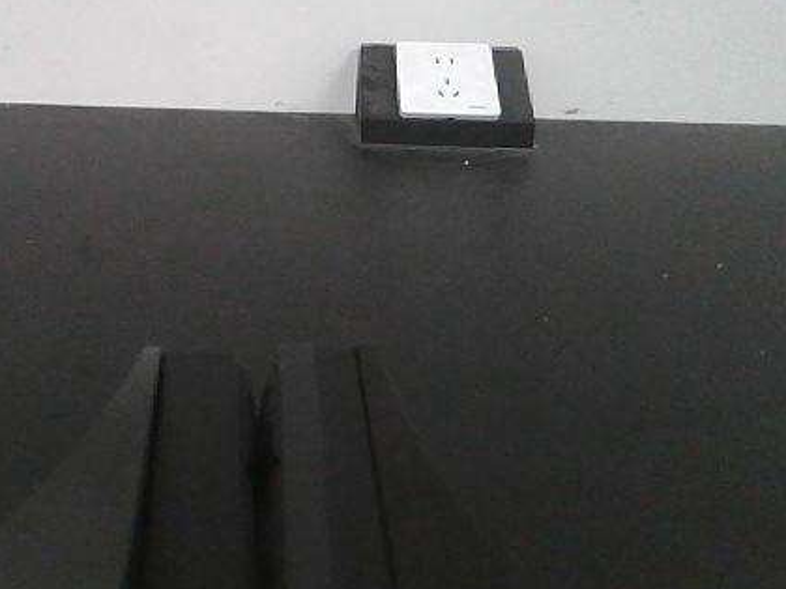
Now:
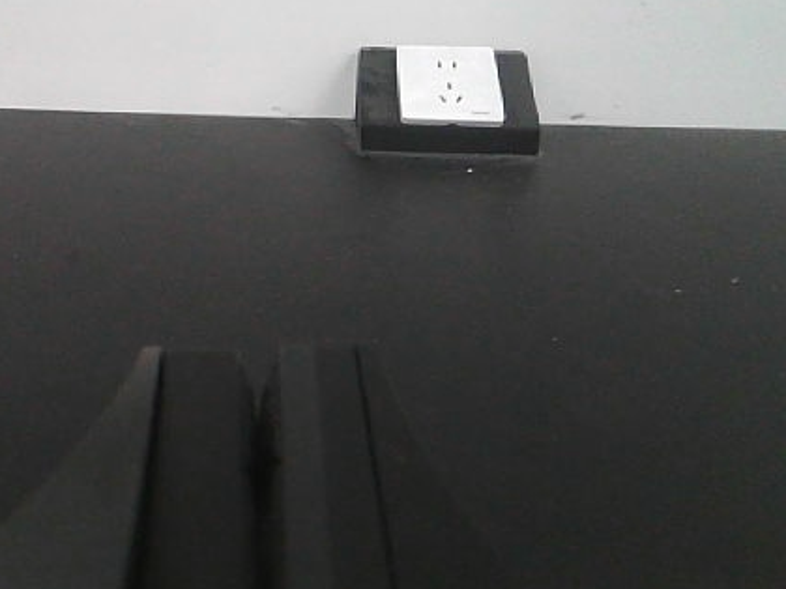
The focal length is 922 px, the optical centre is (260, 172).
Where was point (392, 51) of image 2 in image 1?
[391, 47]
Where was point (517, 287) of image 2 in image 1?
[510, 272]
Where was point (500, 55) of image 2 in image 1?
[497, 51]
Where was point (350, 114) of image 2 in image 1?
[351, 109]
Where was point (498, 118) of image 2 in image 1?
[495, 112]
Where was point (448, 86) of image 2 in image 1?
[446, 82]
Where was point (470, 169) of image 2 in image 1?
[467, 161]
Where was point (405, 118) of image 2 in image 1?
[404, 113]
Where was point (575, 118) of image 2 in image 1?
[569, 113]
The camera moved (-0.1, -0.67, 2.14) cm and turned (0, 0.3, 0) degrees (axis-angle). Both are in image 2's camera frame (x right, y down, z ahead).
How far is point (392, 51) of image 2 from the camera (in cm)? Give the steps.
Match in image 1: (391, 47)
Lens distortion: small
Corrected for the turn = (391, 47) rotated by (0, -0.3, 0) degrees = (386, 47)
Shift in x = 386 − 392 = -6 px, too small to triangulate
Depth by eye ≈ 78.9 cm
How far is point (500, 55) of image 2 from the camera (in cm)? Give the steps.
Match in image 1: (497, 51)
Lens distortion: small
Corrected for the turn = (497, 51) rotated by (0, -0.3, 0) degrees = (492, 51)
Shift in x = 492 − 500 = -8 px, too small to triangulate
Depth by eye ≈ 79.0 cm
